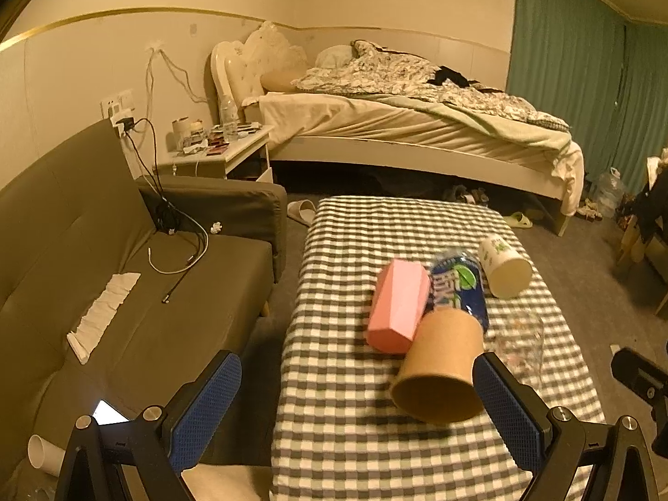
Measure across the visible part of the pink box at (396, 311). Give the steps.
Physical size ≈ 10.9 cm
Opposite edges: (386, 353), (409, 261)
Size in pixels = √((409 − 386)² + (353 − 261)²) = 95 px
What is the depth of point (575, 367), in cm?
28.4
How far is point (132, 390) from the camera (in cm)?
40.8
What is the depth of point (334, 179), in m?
1.74
